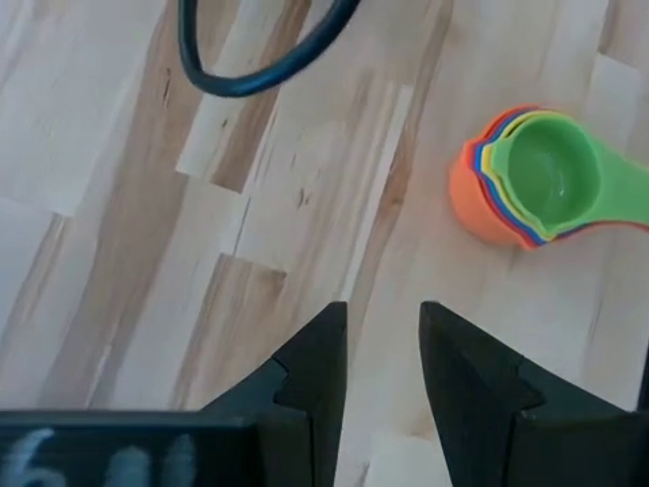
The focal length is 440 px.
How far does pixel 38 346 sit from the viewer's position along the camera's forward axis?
261 mm

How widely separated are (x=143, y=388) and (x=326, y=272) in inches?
5.11

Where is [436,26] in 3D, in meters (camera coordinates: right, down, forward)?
(0.082, -0.160, 0.318)

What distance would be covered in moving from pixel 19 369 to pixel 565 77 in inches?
16.49

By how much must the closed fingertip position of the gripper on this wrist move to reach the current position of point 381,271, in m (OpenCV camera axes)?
(0.022, -0.002, 0.183)

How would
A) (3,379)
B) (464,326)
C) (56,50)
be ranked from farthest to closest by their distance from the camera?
(56,50) → (3,379) → (464,326)

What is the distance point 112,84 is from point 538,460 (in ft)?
1.01

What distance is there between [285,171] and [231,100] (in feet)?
0.19

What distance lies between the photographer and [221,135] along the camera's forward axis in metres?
0.29

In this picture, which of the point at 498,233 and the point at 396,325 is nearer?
the point at 498,233

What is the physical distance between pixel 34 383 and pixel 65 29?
217 mm

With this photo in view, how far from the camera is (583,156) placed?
0.25 m

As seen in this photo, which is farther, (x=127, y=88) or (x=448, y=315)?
(x=127, y=88)

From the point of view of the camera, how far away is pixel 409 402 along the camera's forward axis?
0.930ft

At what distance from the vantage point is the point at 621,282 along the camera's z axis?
31.3 centimetres

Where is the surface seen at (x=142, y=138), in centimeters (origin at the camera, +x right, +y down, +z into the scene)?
(-11.4, -6.6, 28.2)

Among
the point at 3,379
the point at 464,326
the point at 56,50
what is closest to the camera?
the point at 464,326

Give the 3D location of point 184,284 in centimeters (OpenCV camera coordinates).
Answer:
(-8.6, 2.5, 27.5)

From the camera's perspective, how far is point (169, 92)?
28.8 cm

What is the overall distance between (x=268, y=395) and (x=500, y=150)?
22.0cm

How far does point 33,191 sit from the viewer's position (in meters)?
0.27

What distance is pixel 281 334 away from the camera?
0.914 ft

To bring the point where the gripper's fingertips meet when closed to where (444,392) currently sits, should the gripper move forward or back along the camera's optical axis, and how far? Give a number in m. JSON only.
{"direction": "back", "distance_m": 0.022}

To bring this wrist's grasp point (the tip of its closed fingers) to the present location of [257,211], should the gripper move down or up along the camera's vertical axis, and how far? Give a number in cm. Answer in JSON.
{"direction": "up", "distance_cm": 4.0}

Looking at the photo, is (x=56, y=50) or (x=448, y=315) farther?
(x=56, y=50)

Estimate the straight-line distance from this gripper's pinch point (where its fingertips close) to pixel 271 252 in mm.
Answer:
183

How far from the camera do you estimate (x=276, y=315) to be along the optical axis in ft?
0.92
